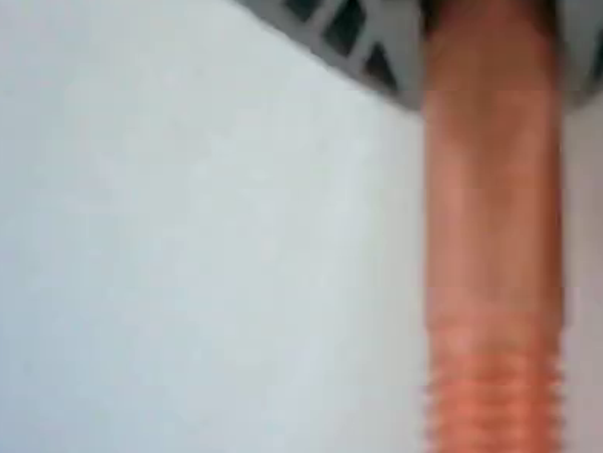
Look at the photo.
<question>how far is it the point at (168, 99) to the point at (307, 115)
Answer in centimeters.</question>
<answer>around 2.3 cm</answer>
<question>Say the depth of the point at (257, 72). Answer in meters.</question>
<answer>around 0.112 m</answer>
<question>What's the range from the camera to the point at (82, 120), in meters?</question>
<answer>around 0.111 m</answer>
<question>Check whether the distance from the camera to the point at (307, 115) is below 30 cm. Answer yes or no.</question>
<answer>yes</answer>
